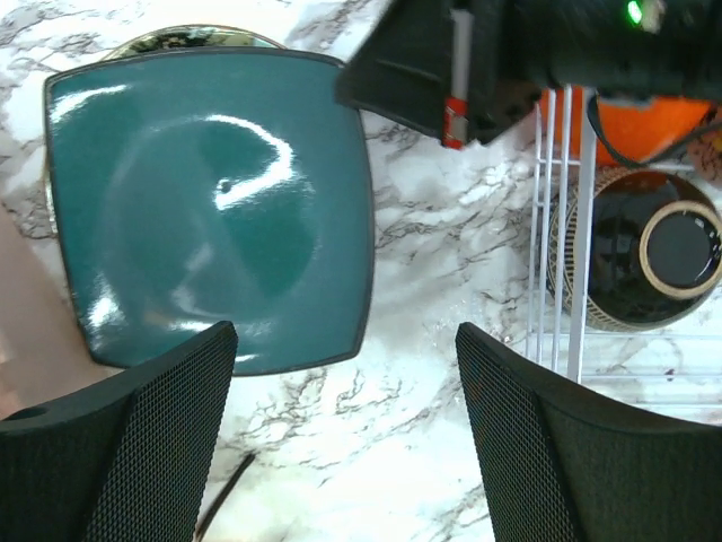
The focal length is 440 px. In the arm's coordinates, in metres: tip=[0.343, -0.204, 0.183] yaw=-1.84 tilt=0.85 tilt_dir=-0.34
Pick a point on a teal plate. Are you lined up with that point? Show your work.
Teal plate: at (209, 168)
Spot straight below the gripper: (338, 305)
Gap right in the picture ≈ -0.067 m
Gap up in the picture ≈ 0.074 m
Picture right, in the arm's axes = (cos(yaw), sin(yaw)) = (cos(-1.84), sin(-1.84)) = (-0.266, -0.964)
Picture up, in the arm's axes = (-sin(yaw), cos(yaw)) = (0.964, -0.266)
Move = gap right × picture right + gap up × picture up = -0.067 × (-0.266, -0.964) + 0.074 × (0.964, -0.266) = (0.089, 0.045) m
New position = tip + move = (0.343, -0.204) + (0.089, 0.045) = (0.432, -0.159) m
Length of the move = √(0.089² + 0.045²) = 0.100 m
Lined up (within 0.02 m)? 0.100 ≥ 0.02, so no
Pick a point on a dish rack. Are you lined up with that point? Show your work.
Dish rack: at (666, 372)
Spot straight below the gripper: (338, 305)
Gap right in the picture ≈ 0.258 m
Gap up in the picture ≈ -0.063 m
Picture right, in the arm's axes = (cos(yaw), sin(yaw)) = (cos(-1.84), sin(-1.84)) = (-0.266, -0.964)
Picture up, in the arm's axes = (-sin(yaw), cos(yaw)) = (0.964, -0.266)
Move = gap right × picture right + gap up × picture up = 0.258 × (-0.266, -0.964) + (-0.063) × (0.964, -0.266) = (-0.129, -0.232) m
New position = tip + move = (0.343, -0.204) + (-0.129, -0.232) = (0.214, -0.436) m
Length of the move = √((-0.129)² + (-0.232)²) = 0.265 m
Lined up (within 0.02 m)? 0.265 ≥ 0.02, so no
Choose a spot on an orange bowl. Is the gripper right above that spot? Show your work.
Orange bowl: at (640, 132)
Spot straight below the gripper: (338, 305)
Gap right in the picture ≈ 0.185 m
Gap up in the picture ≈ 0.102 m
Picture right, in the arm's axes = (cos(yaw), sin(yaw)) = (cos(-1.84), sin(-1.84)) = (-0.266, -0.964)
Picture up, in the arm's axes = (-sin(yaw), cos(yaw)) = (0.964, -0.266)
Move = gap right × picture right + gap up × picture up = 0.185 × (-0.266, -0.964) + 0.102 × (0.964, -0.266) = (0.049, -0.205) m
New position = tip + move = (0.343, -0.204) + (0.049, -0.205) = (0.392, -0.409) m
Length of the move = √(0.049² + (-0.205)²) = 0.211 m
Lined up (within 0.02 m)? 0.211 ≥ 0.02, so no
